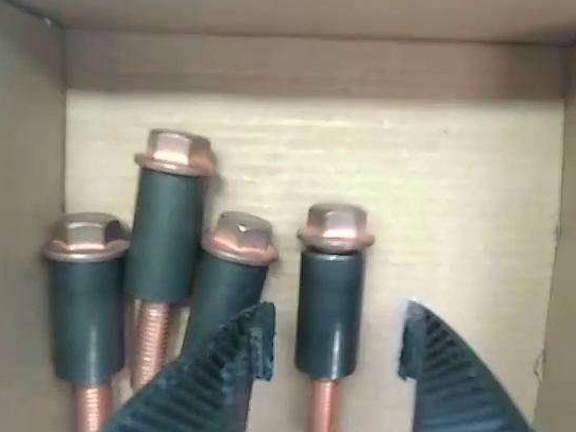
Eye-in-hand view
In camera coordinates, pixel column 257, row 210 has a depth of 14.0 cm.
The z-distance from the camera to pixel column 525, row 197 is 13.7 cm.
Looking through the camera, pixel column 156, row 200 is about 12.3 cm away.
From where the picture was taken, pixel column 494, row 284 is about 14.1 cm away.
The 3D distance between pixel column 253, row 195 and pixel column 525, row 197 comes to 7.9 cm.
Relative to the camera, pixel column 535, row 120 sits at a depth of 13.4 cm.
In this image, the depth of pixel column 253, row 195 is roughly 13.9 cm.
